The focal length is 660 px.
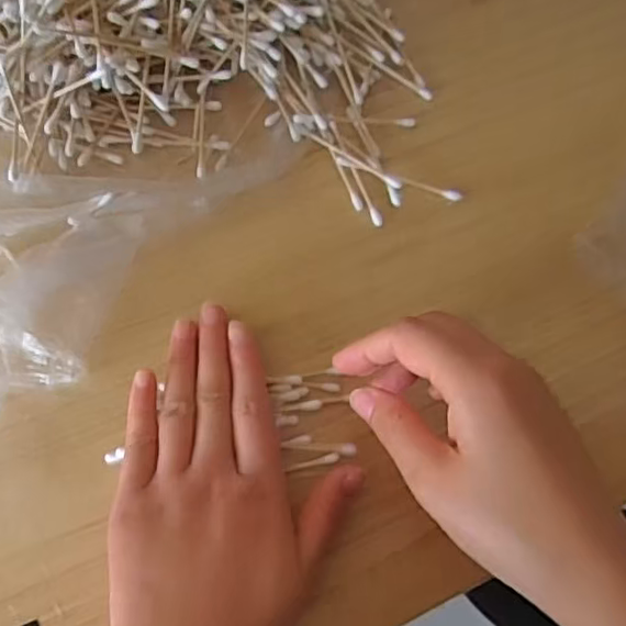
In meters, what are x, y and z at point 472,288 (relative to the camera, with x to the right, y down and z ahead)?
(0.085, -0.013, 0.353)

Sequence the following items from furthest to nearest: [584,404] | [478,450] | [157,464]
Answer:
[584,404] → [157,464] → [478,450]

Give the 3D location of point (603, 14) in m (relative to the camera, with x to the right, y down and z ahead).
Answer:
(0.187, -0.192, 0.426)

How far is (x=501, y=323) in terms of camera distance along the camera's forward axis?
34.9cm

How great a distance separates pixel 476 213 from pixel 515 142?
5.2 centimetres

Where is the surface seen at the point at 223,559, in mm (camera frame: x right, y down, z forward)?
(-37, 102, 273)

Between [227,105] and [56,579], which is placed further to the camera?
[227,105]

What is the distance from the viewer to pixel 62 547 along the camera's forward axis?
0.31 metres

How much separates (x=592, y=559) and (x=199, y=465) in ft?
0.54

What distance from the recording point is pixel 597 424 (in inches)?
13.42

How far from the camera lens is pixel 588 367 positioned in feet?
1.14

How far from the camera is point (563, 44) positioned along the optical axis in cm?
41.1

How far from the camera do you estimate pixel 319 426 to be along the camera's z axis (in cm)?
32.6

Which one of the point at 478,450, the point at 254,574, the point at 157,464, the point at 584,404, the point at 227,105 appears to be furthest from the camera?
the point at 227,105

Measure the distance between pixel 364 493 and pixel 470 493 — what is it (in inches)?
3.40

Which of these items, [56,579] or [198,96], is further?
[198,96]

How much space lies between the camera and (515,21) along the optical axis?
418 mm

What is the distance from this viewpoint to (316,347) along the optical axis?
0.34 metres

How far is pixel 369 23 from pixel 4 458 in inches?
12.47

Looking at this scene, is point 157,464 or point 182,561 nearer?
point 182,561

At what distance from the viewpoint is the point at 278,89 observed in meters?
0.38

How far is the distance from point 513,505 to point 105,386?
0.674 feet

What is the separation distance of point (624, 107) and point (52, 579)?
400 millimetres
